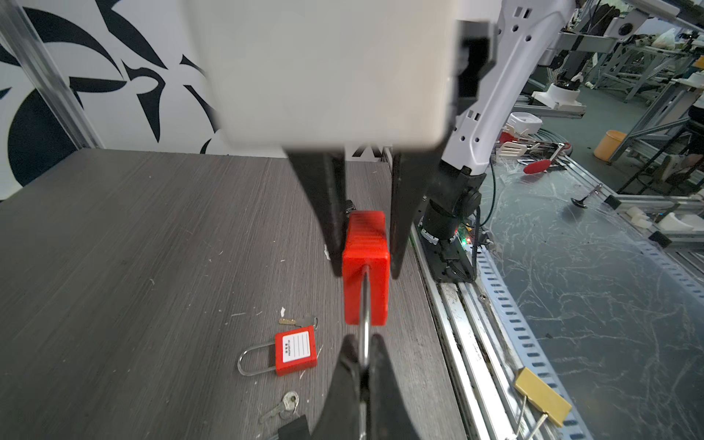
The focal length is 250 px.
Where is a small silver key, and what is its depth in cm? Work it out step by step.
Location: (309, 319)
Edge pixels: (280, 318), (317, 322)
Apparent size = √((317 - 280)² + (322 - 318)²) = 37 px
Real size ≈ 5.0 cm
Distance = focal length · real size / apparent size = 250 · 5.0 / 37 = 33.8 cm
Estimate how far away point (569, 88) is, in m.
1.018
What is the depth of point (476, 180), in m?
0.361
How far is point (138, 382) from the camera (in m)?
0.264
